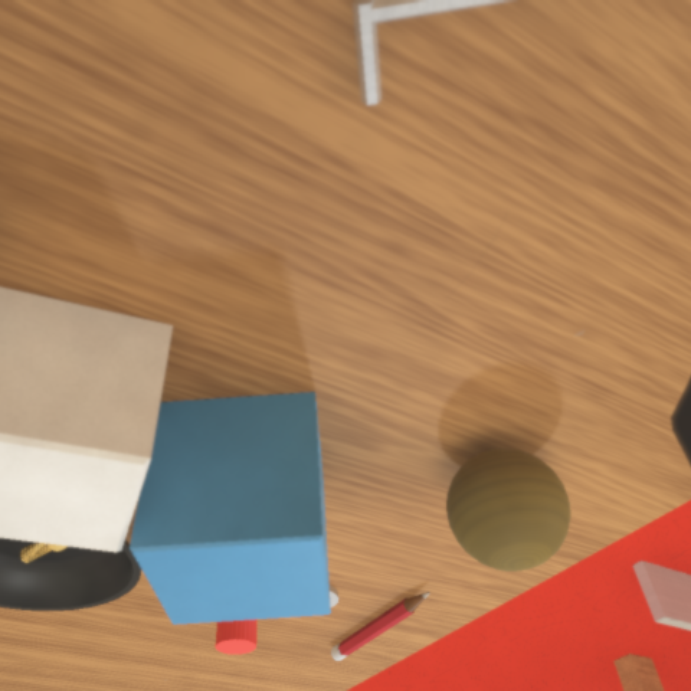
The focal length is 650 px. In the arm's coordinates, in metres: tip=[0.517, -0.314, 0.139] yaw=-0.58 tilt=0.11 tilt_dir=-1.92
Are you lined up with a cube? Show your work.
Cube: pixel (49, 422)
Going straight down, the gripper lands at: (299, 149)
Offset right in the picture ~ -0.057 m
Offset up in the picture ~ -0.043 m
Picture right, in the arm's axes = (cos(yaw), sin(yaw)) = (cos(-0.58), sin(-0.58)) = (0.836, -0.548)
Picture up, in the arm's axes = (-sin(yaw), cos(yaw)) = (0.548, 0.836)
Move = offset right * picture right + offset up * picture up = -0.057 * (0.836, -0.548) + (-0.043) * (0.548, 0.836) = (-0.071, -0.005) m
Target = tip + move = (0.517, -0.314) + (-0.071, -0.005) = (0.446, -0.319) m
Length of the move = sqrt((-0.071)**2 + (-0.005)**2) = 0.071 m
Lined up (within 0.02 m)? 0.071 >= 0.02, so no
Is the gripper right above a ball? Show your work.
Ball: pixel (508, 510)
Going straight down, the gripper lands at: (299, 149)
Offset right in the picture ~ 0.062 m
Offset up in the picture ~ -0.105 m
Picture right, in the arm's axes = (cos(yaw), sin(yaw)) = (cos(-0.58), sin(-0.58)) = (0.836, -0.548)
Picture up, in the arm's axes = (-sin(yaw), cos(yaw)) = (0.548, 0.836)
Move = offset right * picture right + offset up * picture up = 0.062 * (0.836, -0.548) + (-0.105) * (0.548, 0.836) = (-0.006, -0.122) m
Target = tip + move = (0.517, -0.314) + (-0.006, -0.122) = (0.511, -0.436) m
Length of the move = sqrt((-0.006)**2 + (-0.122)**2) = 0.122 m
Lined up (within 0.02 m)? 0.122 >= 0.02, so no
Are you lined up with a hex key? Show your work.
Hex key: pixel (389, 12)
Going straight down, the gripper lands at: (299, 149)
Offset right in the picture ~ 0.017 m
Offset up in the picture ~ 0.029 m
Picture right, in the arm's axes = (cos(yaw), sin(yaw)) = (cos(-0.58), sin(-0.58)) = (0.836, -0.548)
Picture up, in the arm's axes = (-sin(yaw), cos(yaw)) = (0.548, 0.836)
Move = offset right * picture right + offset up * picture up = 0.017 * (0.836, -0.548) + 0.029 * (0.548, 0.836) = (0.030, 0.015) m
Target = tip + move = (0.517, -0.314) + (0.030, 0.015) = (0.547, -0.299) m
Length of the move = sqrt(0.030**2 + 0.015**2) = 0.034 m
Lined up (within 0.02 m)? 0.034 >= 0.02, so no
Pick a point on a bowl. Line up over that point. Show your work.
Bowl: pixel (13, 579)
Going straight down, the gripper lands at: (299, 149)
Offset right in the picture ~ -0.119 m
Offset up in the picture ~ -0.185 m
Picture right, in the arm's axes = (cos(yaw), sin(yaw)) = (cos(-0.58), sin(-0.58)) = (0.836, -0.548)
Picture up, in the arm's axes = (-sin(yaw), cos(yaw)) = (0.548, 0.836)
Move = offset right * picture right + offset up * picture up = -0.119 * (0.836, -0.548) + (-0.185) * (0.548, 0.836) = (-0.201, -0.089) m
Target = tip + move = (0.517, -0.314) + (-0.201, -0.089) = (0.316, -0.403) m
Length of the move = sqrt((-0.201)**2 + (-0.089)**2) = 0.220 m
Lined up before moving (within 0.02 m)? 0.220 >= 0.02, so no
